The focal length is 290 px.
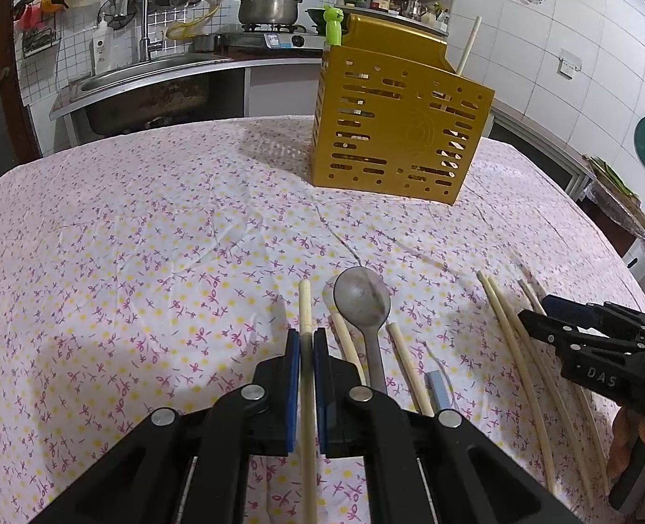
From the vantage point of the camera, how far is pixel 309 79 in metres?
0.999

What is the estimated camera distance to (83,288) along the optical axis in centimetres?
14.2

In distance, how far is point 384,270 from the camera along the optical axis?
0.196 metres

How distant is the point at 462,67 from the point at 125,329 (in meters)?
0.373

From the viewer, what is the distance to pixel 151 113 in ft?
2.251

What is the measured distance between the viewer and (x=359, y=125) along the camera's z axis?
219 mm

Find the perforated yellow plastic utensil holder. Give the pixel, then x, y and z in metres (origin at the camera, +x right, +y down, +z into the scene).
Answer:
(399, 124), at (0.066, -0.115, 0.217)

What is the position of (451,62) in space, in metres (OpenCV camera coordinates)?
(0.879, -1.326, 1.438)

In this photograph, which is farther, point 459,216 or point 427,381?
point 459,216

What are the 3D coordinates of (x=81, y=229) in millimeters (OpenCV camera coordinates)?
(-199, -29, 175)

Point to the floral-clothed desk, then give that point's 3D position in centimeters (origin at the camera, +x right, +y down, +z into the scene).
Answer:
[120, 250], at (-14.4, -0.9, 16.9)

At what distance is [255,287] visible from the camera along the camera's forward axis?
16.9 centimetres

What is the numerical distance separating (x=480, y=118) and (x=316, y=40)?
102.5 cm

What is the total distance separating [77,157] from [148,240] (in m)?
0.247

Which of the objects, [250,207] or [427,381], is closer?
[427,381]

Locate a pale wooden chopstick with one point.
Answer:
(306,306)

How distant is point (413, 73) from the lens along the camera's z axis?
0.601ft

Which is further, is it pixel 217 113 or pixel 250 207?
pixel 217 113

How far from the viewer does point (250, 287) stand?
0.552ft

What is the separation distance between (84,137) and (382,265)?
898 mm

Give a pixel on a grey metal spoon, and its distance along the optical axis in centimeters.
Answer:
(364, 299), 16.9 centimeters
